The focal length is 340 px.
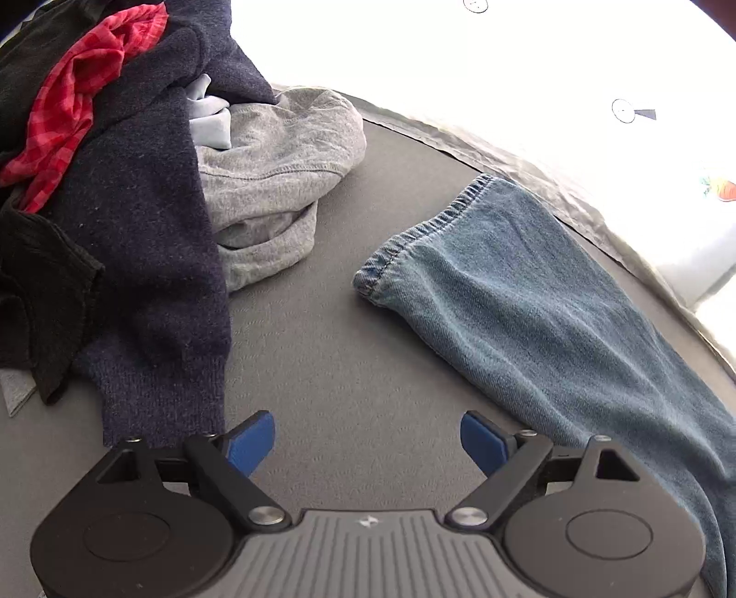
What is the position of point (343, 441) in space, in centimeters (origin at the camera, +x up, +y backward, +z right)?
(-5.5, -17.5, -1.3)

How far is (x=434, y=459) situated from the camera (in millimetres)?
177

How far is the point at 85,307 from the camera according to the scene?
5.55 inches

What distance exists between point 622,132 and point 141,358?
0.45 metres

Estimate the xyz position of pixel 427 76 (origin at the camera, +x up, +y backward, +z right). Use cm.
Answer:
(30.4, -31.7, 7.0)

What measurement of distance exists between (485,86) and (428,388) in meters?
0.33

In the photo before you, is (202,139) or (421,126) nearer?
(202,139)

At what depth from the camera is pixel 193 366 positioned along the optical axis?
0.17 meters

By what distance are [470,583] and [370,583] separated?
1.6 centimetres

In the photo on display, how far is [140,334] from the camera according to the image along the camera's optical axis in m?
0.16

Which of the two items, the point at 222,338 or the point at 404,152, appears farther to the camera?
the point at 404,152

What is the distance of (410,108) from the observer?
1.187 ft

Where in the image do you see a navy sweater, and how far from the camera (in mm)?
(152,230), 153 mm

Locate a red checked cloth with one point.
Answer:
(74, 106)

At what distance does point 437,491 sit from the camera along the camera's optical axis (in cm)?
16.8

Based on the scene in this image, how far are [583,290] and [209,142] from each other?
324 mm

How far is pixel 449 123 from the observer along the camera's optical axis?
35.3cm

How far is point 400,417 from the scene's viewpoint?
18.7 centimetres

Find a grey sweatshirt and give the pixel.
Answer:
(276, 184)

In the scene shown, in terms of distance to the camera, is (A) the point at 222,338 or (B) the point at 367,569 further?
(A) the point at 222,338
